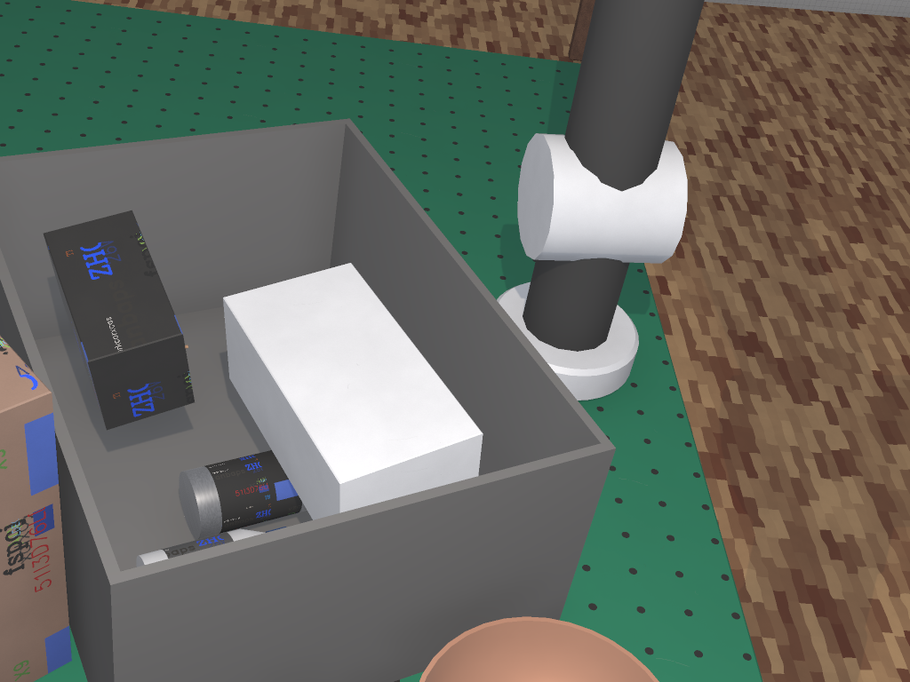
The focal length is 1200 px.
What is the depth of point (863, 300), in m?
2.652
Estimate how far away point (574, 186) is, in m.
0.899
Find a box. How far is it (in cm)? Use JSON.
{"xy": [121, 319], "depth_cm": 78.6}
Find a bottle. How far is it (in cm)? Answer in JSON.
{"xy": [236, 495], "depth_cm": 81.1}
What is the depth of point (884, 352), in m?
2.509
